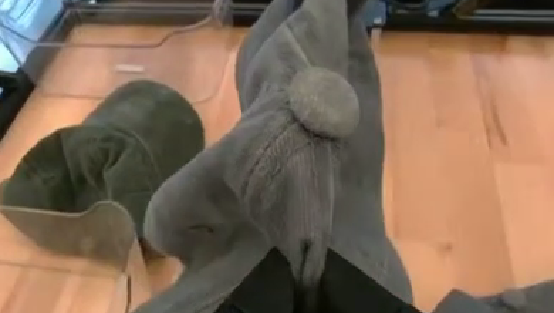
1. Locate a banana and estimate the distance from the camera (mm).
I can't find the banana in this picture.
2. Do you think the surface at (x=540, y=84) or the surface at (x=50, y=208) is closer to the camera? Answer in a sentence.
Of the surface at (x=540, y=84) and the surface at (x=50, y=208), the one in front from the camera's view is the surface at (x=50, y=208).
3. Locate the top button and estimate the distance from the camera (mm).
(x=324, y=97), 113 millimetres
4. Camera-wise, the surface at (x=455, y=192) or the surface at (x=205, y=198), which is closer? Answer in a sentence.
Measured from the camera, the closer of the surface at (x=455, y=192) and the surface at (x=205, y=198) is the surface at (x=205, y=198).
